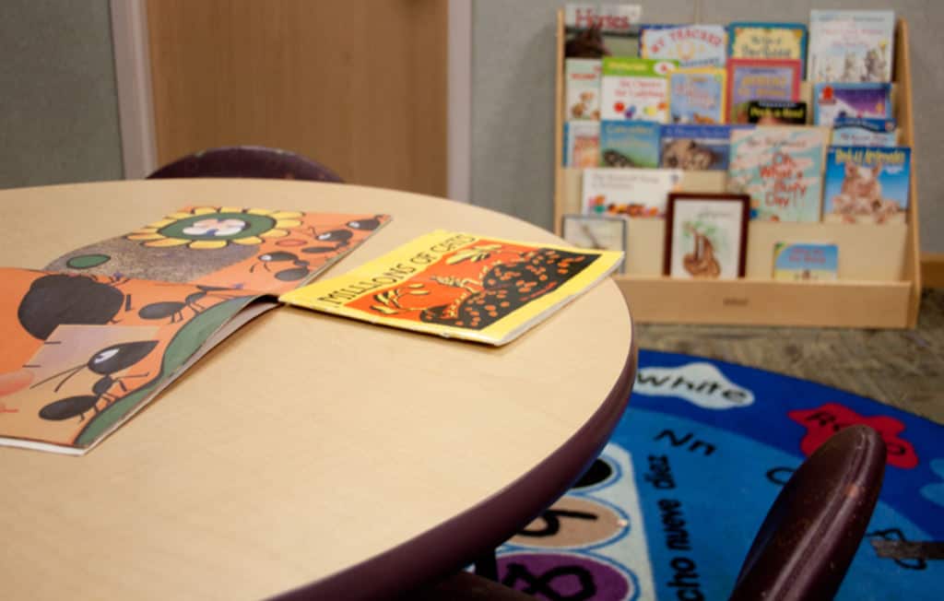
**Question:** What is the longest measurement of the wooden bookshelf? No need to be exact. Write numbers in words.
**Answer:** three feet

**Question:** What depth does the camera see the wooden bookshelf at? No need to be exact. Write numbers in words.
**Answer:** eleven feet

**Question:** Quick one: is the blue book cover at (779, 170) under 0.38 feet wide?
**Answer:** no

